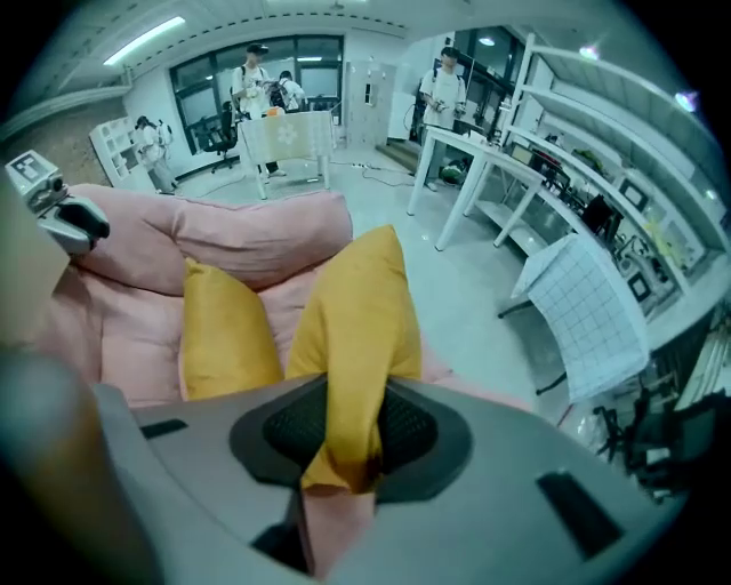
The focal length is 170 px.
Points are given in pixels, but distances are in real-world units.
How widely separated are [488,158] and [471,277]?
0.758 m

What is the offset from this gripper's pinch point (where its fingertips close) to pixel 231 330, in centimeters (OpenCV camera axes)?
(-18.7, 0.5, 12.4)

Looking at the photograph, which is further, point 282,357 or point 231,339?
point 282,357

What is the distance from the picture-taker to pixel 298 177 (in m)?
1.903

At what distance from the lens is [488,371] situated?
725mm

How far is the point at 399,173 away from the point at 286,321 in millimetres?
2632

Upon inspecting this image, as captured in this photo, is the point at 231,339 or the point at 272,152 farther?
the point at 272,152

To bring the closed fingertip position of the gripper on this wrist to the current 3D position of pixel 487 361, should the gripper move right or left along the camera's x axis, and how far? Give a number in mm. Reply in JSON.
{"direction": "right", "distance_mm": 704}

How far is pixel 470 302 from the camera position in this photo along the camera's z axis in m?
0.966

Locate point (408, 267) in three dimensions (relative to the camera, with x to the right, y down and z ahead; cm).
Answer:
(34.1, -16.8, 109.8)

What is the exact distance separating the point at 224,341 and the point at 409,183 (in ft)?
8.011

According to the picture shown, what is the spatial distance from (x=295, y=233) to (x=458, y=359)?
900mm

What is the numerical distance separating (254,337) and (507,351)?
1.200 meters

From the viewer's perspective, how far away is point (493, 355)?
0.772 metres

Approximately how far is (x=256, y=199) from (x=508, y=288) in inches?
99.09

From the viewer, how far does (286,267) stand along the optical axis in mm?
394

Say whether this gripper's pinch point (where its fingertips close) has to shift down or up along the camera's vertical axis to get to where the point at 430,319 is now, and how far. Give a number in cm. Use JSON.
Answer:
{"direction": "down", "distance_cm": 8.9}

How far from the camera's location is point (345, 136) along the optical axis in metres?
2.860

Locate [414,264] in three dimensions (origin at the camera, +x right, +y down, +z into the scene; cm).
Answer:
(38.8, -19.5, 111.9)

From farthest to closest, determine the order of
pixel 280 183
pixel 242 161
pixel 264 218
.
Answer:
pixel 280 183
pixel 242 161
pixel 264 218

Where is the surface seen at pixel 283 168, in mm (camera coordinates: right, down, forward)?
(-1071, -1850, 2113)

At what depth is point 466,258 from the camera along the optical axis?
1.192m

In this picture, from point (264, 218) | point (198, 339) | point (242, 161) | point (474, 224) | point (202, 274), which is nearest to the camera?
point (198, 339)

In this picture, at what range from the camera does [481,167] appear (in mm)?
685

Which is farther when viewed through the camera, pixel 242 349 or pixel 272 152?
pixel 272 152

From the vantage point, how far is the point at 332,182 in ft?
6.028

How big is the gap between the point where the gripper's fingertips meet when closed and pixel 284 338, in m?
0.314
